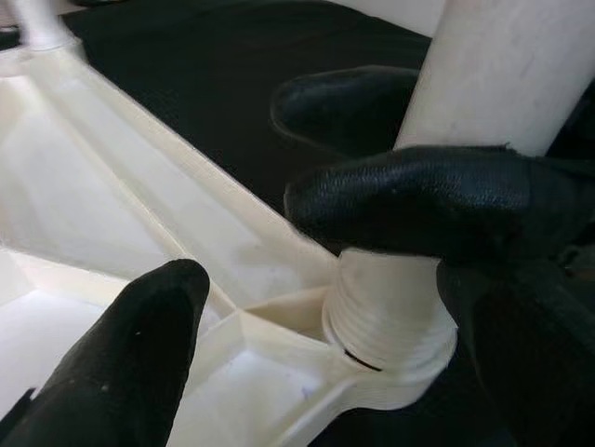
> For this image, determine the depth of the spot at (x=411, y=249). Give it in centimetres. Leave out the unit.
8.4
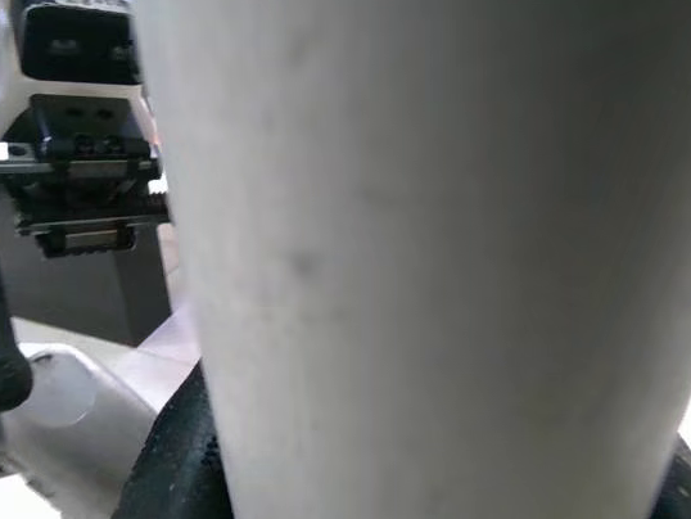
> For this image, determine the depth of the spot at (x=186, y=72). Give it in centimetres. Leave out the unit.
4.9
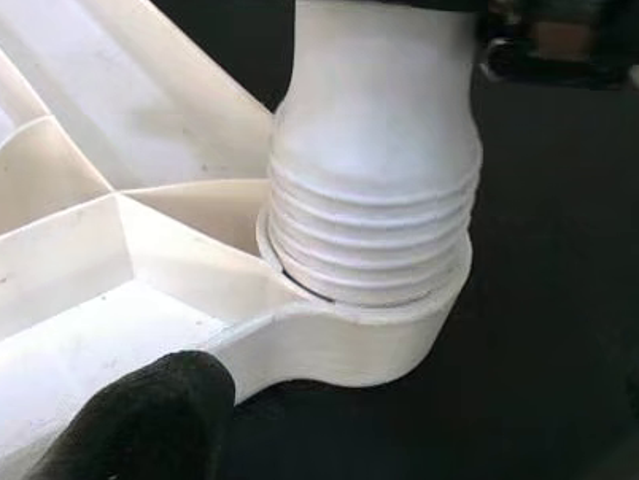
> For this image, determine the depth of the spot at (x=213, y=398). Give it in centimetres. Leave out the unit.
9.0
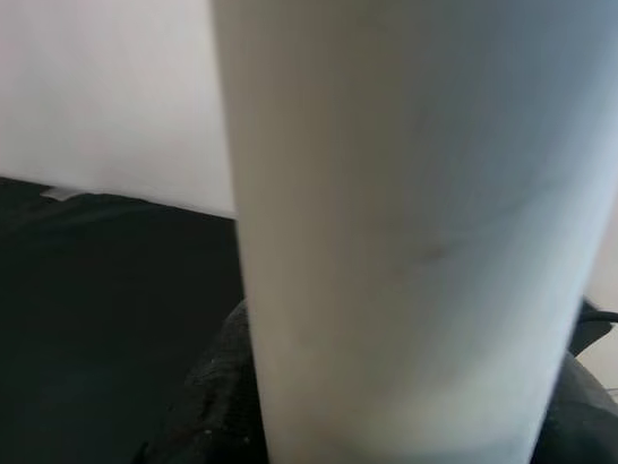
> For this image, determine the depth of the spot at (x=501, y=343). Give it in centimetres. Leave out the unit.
6.3
